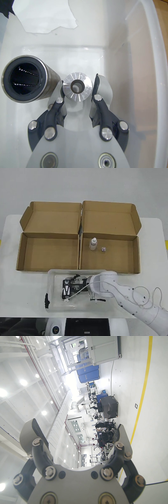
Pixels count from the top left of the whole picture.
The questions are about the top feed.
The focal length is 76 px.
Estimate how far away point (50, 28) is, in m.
0.11
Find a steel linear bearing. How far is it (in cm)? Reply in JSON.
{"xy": [46, 83], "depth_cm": 8.1}
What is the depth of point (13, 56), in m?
0.14
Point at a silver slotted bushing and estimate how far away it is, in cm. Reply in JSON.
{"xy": [84, 93], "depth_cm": 9.7}
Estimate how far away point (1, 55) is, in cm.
13.1
